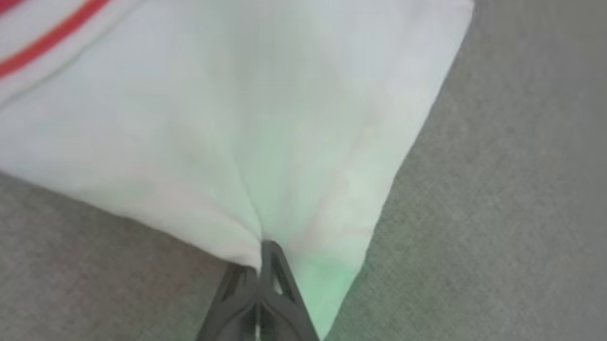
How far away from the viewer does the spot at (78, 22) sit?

7.7 cm

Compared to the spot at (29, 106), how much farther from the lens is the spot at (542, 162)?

10.1 cm

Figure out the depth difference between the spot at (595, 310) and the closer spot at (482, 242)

5.6 cm

